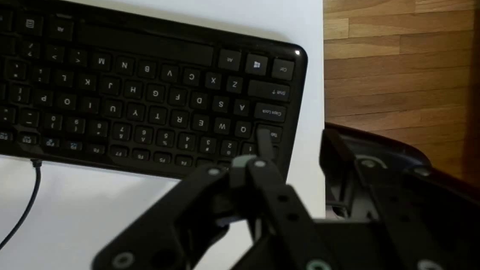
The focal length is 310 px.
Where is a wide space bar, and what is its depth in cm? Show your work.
Position in the image: (107, 38)
Endpoints: (76, 32), (212, 56)
Size in the image = √((212 − 76)² + (56 − 32)²) = 138 px
Physical size ≈ 11.3 cm
Depth = focal length × physical size / size in the image = 310 × 11.3 / 138 = 25.4 cm
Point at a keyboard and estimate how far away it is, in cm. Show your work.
Position in the image: (107, 89)
Endpoints: (112, 169), (136, 15)
Size in the image = √((136 − 112)² + (169 − 15)²) = 156 px
Physical size ≈ 13.6 cm
Depth = focal length × physical size / size in the image = 310 × 13.6 / 156 = 27.0 cm
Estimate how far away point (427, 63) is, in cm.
103.3
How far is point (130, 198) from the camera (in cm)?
30.1
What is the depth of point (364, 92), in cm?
104.1
